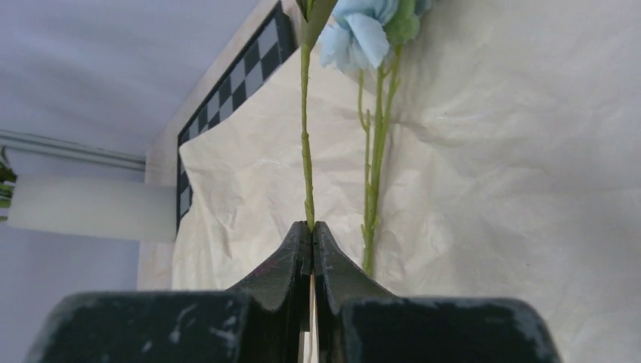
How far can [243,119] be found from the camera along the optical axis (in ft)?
1.124

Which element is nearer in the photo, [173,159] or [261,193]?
[261,193]

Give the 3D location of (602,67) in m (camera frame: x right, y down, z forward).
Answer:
(0.138, -0.057, 0.158)

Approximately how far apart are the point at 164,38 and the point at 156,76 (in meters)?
0.095

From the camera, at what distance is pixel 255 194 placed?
1.012ft

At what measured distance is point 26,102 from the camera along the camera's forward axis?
0.602 meters

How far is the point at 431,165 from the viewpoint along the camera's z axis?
0.706 feet

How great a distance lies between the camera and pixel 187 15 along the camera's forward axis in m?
0.480

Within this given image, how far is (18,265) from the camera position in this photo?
0.623 metres

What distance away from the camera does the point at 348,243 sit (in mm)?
246

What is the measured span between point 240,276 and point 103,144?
66.1 centimetres

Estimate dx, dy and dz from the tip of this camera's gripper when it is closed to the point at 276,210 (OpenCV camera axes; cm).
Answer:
(-3.5, 0.3, 14.0)

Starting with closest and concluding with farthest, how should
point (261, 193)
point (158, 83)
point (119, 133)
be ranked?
1. point (261, 193)
2. point (158, 83)
3. point (119, 133)

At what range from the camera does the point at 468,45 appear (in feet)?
0.699

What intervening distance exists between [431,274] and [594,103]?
0.409ft

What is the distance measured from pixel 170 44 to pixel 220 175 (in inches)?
12.67

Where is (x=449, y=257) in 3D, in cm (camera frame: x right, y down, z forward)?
(7.9, 4.5, 19.9)

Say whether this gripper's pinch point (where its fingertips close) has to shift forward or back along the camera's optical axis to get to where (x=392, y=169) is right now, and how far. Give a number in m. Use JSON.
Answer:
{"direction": "forward", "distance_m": 0.085}

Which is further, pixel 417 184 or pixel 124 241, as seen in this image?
pixel 124 241

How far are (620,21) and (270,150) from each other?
251mm

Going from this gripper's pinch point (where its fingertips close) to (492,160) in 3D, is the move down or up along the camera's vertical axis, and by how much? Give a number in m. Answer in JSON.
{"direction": "up", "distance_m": 0.034}

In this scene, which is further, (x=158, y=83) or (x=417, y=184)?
(x=158, y=83)

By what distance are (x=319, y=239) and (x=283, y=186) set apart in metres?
0.178

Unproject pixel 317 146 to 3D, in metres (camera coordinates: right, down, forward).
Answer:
(-0.003, -0.033, 0.287)

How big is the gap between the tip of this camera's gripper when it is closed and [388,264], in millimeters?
98

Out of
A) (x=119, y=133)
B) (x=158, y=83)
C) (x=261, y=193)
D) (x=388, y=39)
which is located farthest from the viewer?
(x=119, y=133)

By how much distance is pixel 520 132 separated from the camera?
0.595 ft
